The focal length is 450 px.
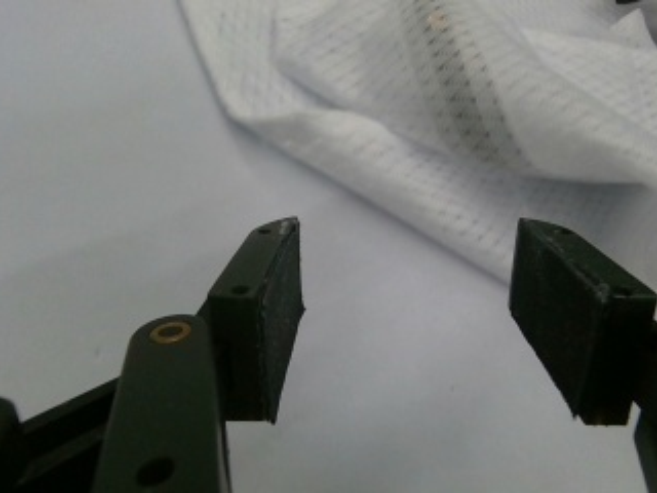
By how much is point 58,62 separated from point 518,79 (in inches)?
7.08

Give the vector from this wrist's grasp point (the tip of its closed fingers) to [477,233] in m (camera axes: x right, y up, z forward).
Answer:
(0.047, 0.008, 0.080)

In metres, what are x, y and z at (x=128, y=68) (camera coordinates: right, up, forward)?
(-0.081, 0.072, 0.187)

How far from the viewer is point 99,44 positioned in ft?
0.620

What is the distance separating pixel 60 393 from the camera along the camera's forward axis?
13.8 centimetres

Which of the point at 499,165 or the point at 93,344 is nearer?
the point at 93,344

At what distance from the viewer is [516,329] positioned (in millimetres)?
177

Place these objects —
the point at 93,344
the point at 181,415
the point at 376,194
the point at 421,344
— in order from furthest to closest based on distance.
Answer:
the point at 376,194
the point at 421,344
the point at 93,344
the point at 181,415

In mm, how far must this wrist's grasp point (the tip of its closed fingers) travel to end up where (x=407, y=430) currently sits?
76

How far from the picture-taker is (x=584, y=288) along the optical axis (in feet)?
0.244

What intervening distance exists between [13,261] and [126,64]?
90mm

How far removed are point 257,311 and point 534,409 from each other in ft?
0.455

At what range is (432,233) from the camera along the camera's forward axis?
7.33 inches

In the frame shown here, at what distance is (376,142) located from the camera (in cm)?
19.5

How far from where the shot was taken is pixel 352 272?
0.172 metres

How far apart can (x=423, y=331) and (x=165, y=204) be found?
0.107 meters

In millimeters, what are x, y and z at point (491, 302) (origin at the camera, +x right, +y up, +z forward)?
(68, -23, 179)

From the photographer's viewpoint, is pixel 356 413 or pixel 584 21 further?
pixel 584 21

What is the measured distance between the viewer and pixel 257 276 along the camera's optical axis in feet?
0.266

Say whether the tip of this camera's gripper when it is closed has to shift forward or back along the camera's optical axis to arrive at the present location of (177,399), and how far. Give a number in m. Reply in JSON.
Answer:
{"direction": "back", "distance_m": 0.051}

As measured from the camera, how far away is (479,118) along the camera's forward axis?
7.04 inches

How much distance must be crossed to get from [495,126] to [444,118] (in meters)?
0.022

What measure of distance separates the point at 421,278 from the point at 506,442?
6.8 cm

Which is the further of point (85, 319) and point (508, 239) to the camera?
point (508, 239)

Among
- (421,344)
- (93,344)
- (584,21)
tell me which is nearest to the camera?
(93,344)

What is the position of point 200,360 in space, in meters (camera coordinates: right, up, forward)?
(-0.019, -0.017, 0.067)

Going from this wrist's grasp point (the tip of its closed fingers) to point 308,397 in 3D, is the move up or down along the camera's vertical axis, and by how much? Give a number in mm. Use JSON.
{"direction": "down", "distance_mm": 49}
